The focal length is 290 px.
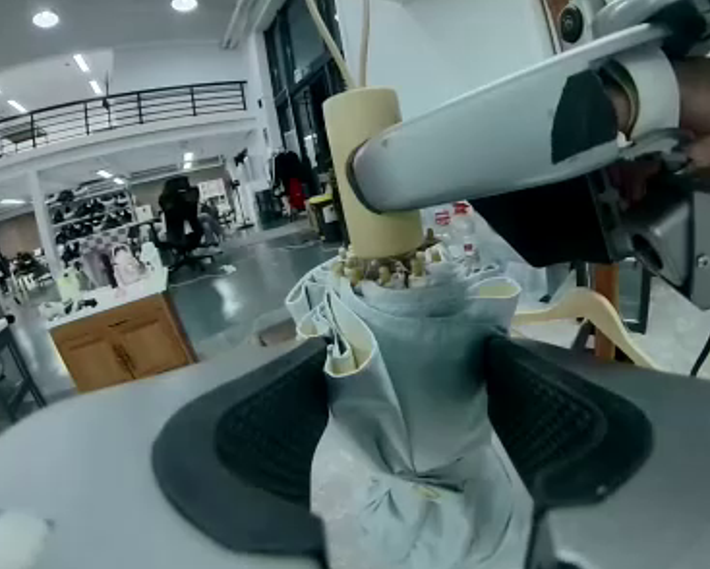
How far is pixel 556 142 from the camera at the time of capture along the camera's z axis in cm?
5.8

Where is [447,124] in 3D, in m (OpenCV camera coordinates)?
(0.024, -0.042, 0.067)

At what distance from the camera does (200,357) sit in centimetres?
171.8

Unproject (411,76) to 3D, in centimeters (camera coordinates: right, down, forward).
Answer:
(48.0, -192.8, 222.7)

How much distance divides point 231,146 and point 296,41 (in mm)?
2902

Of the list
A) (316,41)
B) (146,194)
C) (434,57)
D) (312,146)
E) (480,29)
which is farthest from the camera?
(146,194)

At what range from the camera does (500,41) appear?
1443mm

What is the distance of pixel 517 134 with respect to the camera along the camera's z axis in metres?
0.06

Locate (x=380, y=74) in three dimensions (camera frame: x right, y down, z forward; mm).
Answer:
(201, -2170, 2520)

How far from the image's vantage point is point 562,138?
0.06 metres

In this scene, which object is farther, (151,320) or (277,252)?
(277,252)

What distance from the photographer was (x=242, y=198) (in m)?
6.32

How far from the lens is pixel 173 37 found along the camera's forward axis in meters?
4.38

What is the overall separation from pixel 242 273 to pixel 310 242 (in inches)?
35.93

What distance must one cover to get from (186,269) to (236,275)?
107.7cm

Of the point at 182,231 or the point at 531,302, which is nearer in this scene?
the point at 531,302

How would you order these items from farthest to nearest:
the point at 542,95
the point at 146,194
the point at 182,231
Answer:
the point at 146,194, the point at 182,231, the point at 542,95

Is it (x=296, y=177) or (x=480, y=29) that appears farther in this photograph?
(x=296, y=177)

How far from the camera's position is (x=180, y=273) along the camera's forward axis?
3.49m

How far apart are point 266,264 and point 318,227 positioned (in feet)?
2.35

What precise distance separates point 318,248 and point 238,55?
18.081ft

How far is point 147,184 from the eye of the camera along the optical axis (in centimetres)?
551.7

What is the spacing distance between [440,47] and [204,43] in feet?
19.49
